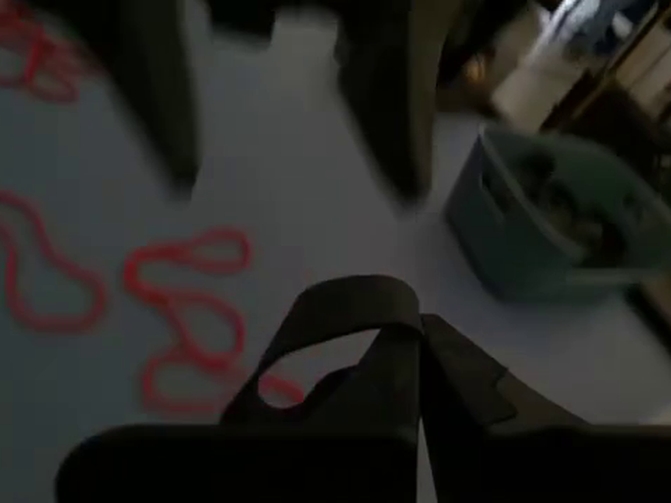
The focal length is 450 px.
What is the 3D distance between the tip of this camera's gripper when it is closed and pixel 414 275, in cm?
23.3

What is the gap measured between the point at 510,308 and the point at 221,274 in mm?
226

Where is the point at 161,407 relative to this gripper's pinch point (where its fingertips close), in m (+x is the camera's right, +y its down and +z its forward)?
(-0.100, 0.053, 0.109)

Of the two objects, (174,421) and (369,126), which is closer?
(369,126)

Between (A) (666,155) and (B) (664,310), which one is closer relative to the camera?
(B) (664,310)

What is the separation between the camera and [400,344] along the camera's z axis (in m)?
0.08

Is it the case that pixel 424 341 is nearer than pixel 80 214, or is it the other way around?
pixel 424 341

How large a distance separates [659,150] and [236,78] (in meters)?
2.22

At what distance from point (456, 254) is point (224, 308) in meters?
0.20

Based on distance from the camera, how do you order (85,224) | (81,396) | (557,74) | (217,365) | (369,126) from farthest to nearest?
(557,74)
(85,224)
(217,365)
(81,396)
(369,126)

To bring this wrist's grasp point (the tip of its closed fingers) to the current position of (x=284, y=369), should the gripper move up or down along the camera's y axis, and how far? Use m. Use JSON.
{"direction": "down", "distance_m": 0.046}

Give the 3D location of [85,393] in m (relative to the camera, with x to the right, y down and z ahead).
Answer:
(-0.110, 0.063, 0.209)

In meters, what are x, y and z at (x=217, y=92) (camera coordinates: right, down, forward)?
(-0.098, -0.133, 0.390)

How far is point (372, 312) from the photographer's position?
102mm

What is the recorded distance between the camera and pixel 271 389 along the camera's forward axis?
24.0 cm

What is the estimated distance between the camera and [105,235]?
0.27 m

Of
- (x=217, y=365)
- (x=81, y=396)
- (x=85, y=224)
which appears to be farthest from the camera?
(x=85, y=224)

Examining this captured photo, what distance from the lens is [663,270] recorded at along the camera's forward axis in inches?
14.67

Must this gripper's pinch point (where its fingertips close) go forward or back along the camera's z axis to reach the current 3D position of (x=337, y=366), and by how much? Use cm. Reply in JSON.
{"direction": "forward", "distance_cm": 15.6}

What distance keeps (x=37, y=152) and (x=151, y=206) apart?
0.07 metres

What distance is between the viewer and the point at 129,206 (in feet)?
0.93

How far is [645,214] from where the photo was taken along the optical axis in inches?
16.35

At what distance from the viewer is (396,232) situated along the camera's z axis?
1.184 feet

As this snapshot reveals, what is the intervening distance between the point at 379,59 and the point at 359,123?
2.1 cm

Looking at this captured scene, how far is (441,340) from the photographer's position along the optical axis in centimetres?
8.6

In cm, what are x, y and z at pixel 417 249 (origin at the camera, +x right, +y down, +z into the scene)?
(6.6, -0.2, 35.8)

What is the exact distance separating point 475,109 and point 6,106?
1.571ft
